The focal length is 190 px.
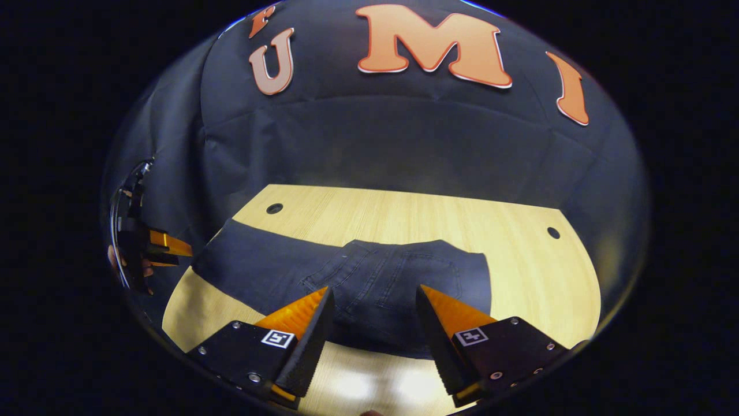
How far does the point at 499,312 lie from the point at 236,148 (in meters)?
1.018

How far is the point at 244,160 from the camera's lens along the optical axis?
0.627 m

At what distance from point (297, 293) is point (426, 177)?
0.459 metres

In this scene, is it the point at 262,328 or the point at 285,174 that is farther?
the point at 285,174

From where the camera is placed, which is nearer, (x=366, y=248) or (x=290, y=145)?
(x=366, y=248)

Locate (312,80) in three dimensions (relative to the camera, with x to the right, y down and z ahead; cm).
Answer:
(-15.8, -41.1, 35.8)

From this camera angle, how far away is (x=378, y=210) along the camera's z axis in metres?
0.485

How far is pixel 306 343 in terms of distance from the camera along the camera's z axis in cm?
6.6

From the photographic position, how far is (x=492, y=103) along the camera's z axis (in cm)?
28.8

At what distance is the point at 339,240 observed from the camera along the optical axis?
408mm

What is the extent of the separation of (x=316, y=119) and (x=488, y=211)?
22.40 inches

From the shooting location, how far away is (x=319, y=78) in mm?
352

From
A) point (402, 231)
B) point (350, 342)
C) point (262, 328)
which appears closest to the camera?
point (262, 328)

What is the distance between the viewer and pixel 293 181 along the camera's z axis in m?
0.646

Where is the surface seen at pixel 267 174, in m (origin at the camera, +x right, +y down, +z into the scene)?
(-0.418, -0.178, 0.655)

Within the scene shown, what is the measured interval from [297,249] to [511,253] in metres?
0.482

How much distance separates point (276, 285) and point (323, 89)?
54.4cm

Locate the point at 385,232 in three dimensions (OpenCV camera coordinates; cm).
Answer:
(3.5, 4.9, 41.3)

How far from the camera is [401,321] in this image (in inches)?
8.63

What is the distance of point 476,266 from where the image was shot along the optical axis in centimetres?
28.7

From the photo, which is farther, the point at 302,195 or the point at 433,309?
the point at 302,195

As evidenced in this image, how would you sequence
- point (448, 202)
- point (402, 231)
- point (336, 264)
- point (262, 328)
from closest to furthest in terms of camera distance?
point (262, 328), point (336, 264), point (402, 231), point (448, 202)

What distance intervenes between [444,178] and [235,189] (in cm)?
87.0
